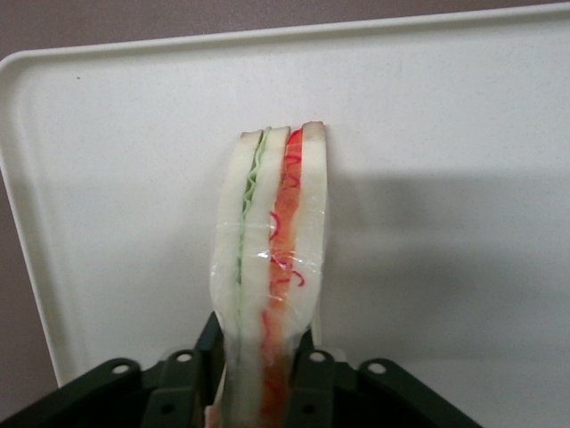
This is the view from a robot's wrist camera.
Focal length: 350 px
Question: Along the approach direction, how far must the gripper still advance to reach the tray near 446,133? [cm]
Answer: 3.0 centimetres

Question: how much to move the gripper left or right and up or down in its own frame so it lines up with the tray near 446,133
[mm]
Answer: Right: 95 millimetres and up: 93 millimetres

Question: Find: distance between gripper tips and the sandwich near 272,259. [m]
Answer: 0.047 metres

